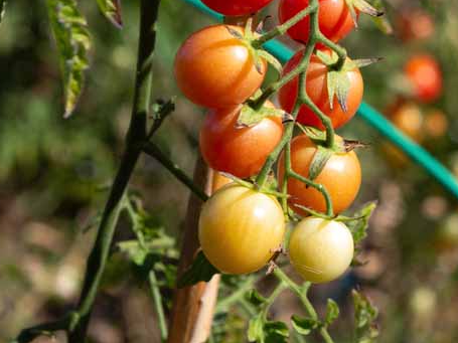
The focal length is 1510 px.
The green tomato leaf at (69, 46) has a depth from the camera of 17.1 inches.
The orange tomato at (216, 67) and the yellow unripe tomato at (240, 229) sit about 2.0 inches from each other.
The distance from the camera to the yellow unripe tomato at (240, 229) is 17.6 inches.
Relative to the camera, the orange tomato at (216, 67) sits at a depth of 18.3 inches.
